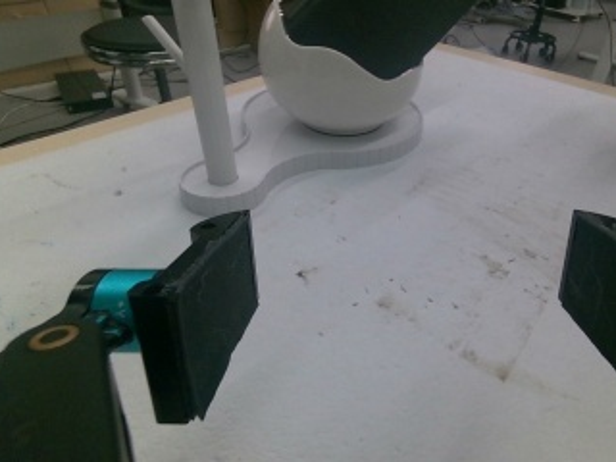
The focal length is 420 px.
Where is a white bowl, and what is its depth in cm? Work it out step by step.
Position in the image: (330, 93)
Endpoints: (261, 48), (397, 111)
Size in pixels = √((397 − 261)² + (111 − 48)²) = 150 px
True size ≈ 11.5 cm
Depth = focal length × true size / size in pixels = 420 × 11.5 / 150 = 32.2 cm
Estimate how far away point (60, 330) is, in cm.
6.8
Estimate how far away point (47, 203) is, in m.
0.28
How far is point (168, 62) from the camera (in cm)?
98.0
